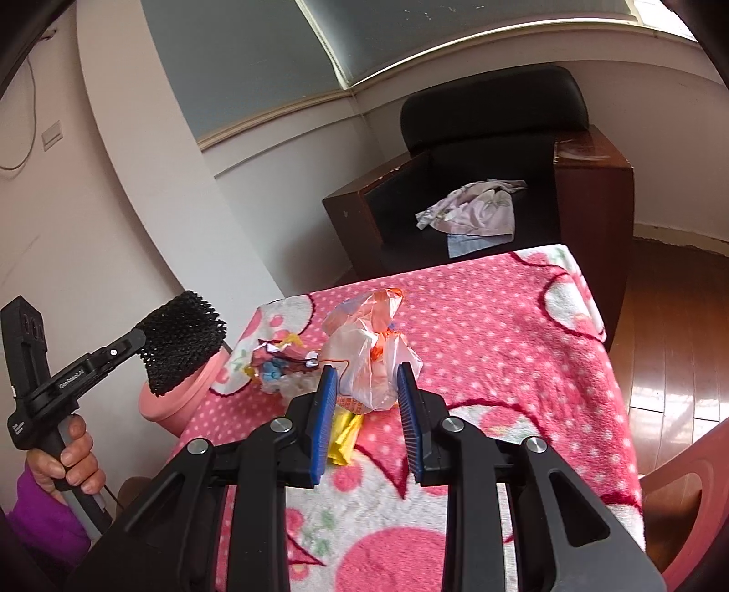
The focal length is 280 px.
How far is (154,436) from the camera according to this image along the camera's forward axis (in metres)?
0.769

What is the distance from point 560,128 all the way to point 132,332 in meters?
1.213

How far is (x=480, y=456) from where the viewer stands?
0.062 m

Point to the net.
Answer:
(180,349)

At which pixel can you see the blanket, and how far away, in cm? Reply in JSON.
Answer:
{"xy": [501, 346], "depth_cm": 25.1}

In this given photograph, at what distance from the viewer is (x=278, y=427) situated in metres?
0.076

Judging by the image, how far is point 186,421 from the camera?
34.8 centimetres

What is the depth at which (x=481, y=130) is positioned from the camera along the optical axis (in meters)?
0.887

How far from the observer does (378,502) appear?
177 mm

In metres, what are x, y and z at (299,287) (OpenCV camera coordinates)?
(-0.321, -0.058, 1.317)

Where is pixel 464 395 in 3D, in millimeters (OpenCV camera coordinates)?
(88, 85, 230)

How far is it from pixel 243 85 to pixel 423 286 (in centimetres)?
124.9

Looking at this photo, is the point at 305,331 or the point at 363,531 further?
the point at 305,331

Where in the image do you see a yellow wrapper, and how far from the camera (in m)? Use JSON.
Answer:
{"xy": [344, 435], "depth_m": 0.223}

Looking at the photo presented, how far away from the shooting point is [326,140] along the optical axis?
1267mm

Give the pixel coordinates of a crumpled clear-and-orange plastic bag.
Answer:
(369,351)

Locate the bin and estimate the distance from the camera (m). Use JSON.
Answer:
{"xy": [182, 401], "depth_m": 0.335}

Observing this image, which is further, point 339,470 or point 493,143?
point 493,143

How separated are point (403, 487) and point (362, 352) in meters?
0.131

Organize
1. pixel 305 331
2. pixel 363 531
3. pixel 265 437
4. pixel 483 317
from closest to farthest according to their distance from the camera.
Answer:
pixel 265 437 → pixel 363 531 → pixel 483 317 → pixel 305 331

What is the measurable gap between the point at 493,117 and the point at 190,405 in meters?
1.242

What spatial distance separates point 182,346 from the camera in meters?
0.214
